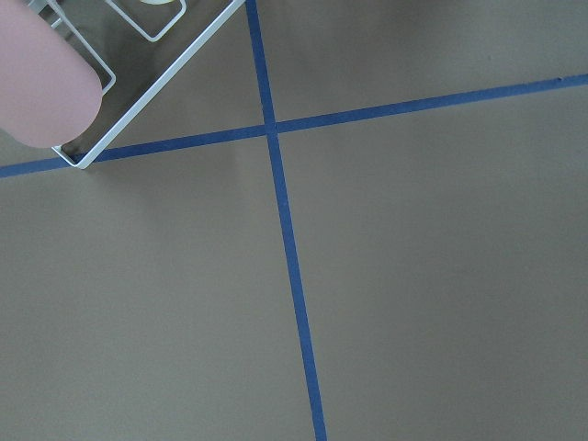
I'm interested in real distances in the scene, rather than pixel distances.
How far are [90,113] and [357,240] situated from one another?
240 mm

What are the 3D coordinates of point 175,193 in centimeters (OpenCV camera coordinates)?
(-10.8, -2.7, 38.7)

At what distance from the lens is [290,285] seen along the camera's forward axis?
1.262 feet

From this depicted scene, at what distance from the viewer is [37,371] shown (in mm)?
382

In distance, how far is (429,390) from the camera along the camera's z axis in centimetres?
38.2

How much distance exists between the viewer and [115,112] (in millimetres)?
388

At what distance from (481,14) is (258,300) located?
33.2 cm

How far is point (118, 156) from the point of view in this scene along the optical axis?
0.388m

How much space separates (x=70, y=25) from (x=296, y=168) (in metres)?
0.214

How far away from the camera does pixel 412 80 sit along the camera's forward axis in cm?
38.9

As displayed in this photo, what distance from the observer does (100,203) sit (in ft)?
1.268

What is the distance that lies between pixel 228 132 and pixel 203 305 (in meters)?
0.158

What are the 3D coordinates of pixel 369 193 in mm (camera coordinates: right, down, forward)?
(68, -27, 387)

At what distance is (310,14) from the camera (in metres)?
0.391

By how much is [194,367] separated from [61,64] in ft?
0.865

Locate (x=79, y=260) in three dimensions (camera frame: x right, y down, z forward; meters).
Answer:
(-0.194, 0.034, 0.385)

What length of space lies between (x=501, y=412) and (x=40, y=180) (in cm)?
46.4

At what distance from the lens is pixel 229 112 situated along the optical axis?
1.275ft
